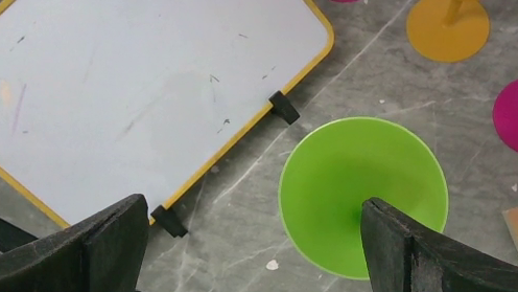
Input: Would the gripper fingertips undershoot the whiteboard at (138, 54) given a forward move of 50 cm?
Output: No
Input: Would you say my fingertips are to the left of the whiteboard at (138, 54)?
Output: No
